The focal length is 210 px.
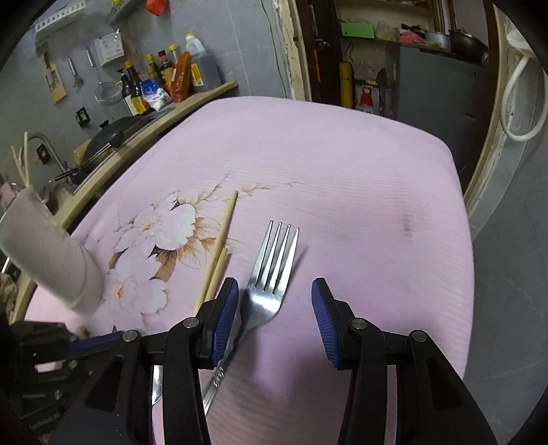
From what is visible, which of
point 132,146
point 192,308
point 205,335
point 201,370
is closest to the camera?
point 205,335

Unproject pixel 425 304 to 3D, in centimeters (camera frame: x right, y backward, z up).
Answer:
(9.4, -9.7, -4.6)

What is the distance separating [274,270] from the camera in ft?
0.449

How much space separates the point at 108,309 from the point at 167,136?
1.065 feet

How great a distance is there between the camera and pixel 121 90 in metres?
0.622

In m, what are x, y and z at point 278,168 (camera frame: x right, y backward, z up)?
(0.007, -0.205, 0.060)

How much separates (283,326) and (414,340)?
0.074 metres

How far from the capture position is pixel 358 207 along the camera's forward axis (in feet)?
0.509

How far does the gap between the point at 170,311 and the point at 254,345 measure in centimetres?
7.1

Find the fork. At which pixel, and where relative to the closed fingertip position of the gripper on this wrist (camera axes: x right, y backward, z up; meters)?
(269, 274), offset (-0.003, -0.007, 0.007)

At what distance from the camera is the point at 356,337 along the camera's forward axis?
0.227 ft

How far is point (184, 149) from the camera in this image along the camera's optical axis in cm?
28.2

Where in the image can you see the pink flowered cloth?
(343, 171)

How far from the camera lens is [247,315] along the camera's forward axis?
122mm

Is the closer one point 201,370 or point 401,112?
point 201,370

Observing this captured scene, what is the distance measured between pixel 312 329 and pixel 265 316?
30 millimetres

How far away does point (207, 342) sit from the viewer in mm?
69

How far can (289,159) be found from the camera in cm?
21.1

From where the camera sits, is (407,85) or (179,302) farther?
(407,85)
